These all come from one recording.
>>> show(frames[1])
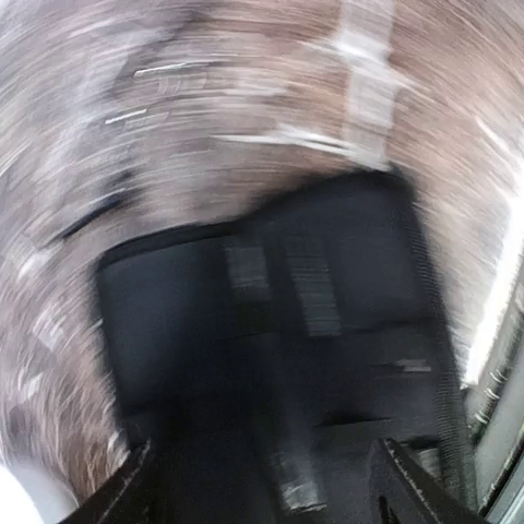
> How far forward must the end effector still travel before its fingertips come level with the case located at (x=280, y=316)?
around 10.7 cm
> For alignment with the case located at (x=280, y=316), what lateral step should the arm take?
right by 0.8 cm
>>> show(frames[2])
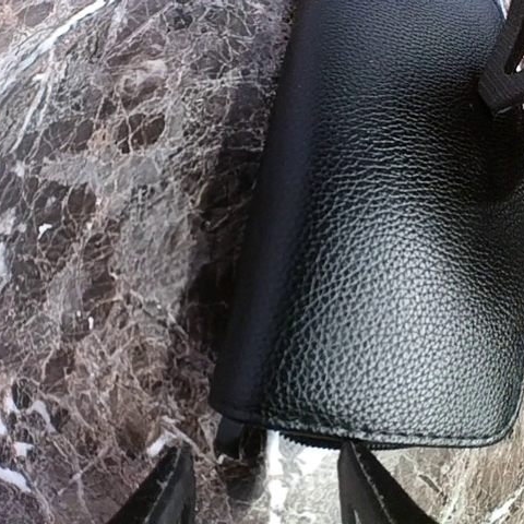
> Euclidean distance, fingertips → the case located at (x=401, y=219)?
around 7.7 cm
